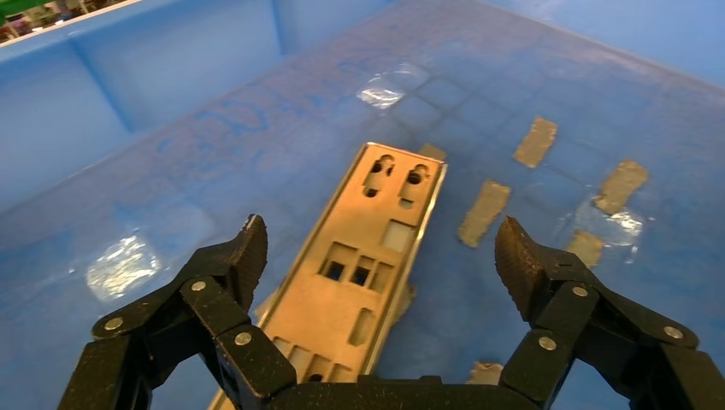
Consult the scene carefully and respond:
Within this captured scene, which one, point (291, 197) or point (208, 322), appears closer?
point (208, 322)

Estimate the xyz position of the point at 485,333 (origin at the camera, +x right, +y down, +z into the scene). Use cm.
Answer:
(5.3, 5.4, 16.2)

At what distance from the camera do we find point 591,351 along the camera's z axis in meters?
0.107

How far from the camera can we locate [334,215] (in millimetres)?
174

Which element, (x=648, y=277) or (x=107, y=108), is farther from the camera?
(x=107, y=108)

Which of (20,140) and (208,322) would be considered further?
(20,140)

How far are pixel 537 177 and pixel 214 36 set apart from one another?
8.80 inches

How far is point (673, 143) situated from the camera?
23.0 cm

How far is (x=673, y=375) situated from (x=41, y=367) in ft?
0.721

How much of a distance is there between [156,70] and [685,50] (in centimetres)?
36.9

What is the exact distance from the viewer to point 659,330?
9.4 cm

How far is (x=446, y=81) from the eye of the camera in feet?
0.904

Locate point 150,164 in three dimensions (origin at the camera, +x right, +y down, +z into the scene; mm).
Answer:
(-131, -28, 227)

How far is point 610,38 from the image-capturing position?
301mm

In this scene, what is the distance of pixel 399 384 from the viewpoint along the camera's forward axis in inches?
2.82

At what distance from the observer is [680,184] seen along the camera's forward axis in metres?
0.209

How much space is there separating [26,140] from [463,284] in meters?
0.242

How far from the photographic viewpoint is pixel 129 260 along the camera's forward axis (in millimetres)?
187

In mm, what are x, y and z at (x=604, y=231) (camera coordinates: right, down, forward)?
(125, 12, 191)

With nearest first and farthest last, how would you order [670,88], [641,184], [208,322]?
[208,322]
[641,184]
[670,88]

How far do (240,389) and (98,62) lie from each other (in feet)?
0.692

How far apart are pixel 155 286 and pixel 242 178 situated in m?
0.075

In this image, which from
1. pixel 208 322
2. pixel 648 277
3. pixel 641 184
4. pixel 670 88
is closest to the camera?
pixel 208 322
